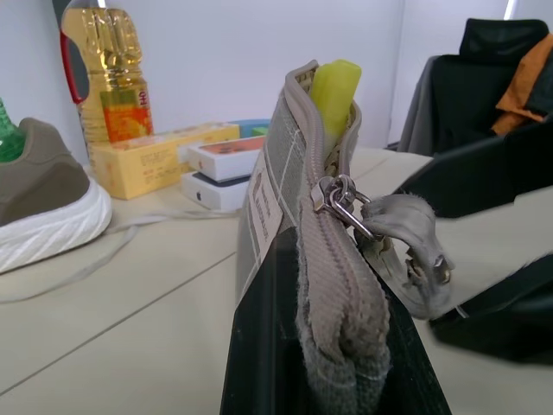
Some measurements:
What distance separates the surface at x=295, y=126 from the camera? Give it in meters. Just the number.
0.110
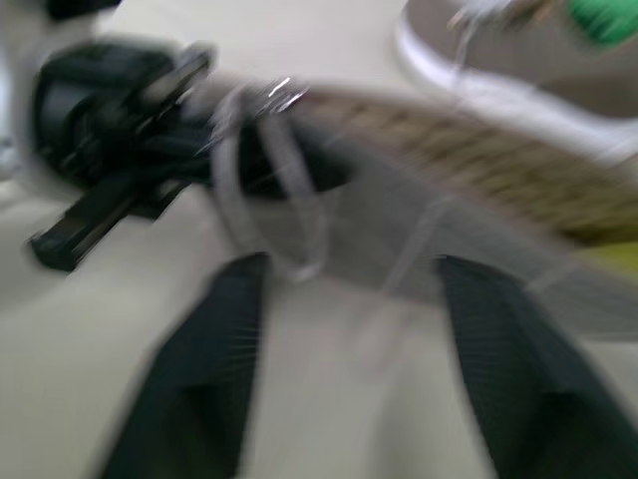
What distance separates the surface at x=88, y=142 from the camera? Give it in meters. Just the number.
0.131
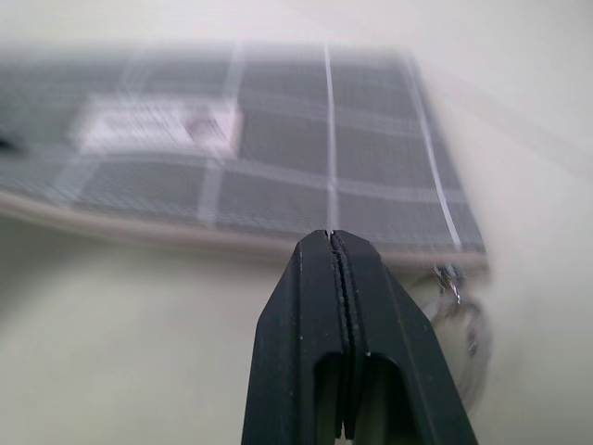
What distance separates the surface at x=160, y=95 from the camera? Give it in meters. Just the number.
0.151
